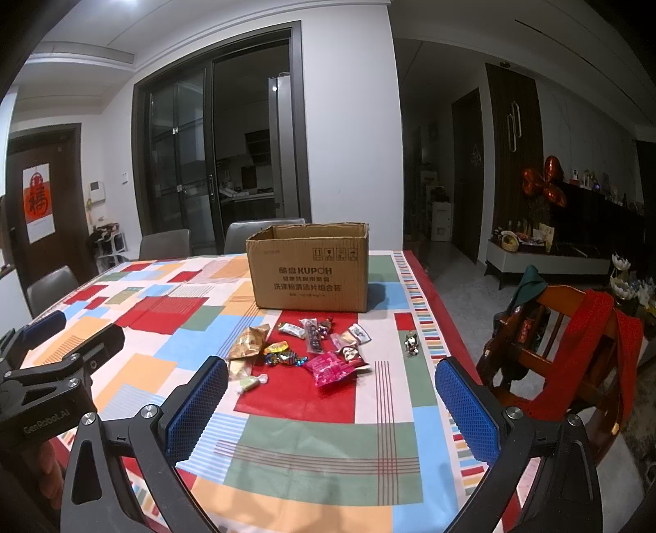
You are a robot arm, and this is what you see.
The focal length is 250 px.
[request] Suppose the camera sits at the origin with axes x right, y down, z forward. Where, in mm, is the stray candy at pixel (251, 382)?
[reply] (-111, 139, 320)
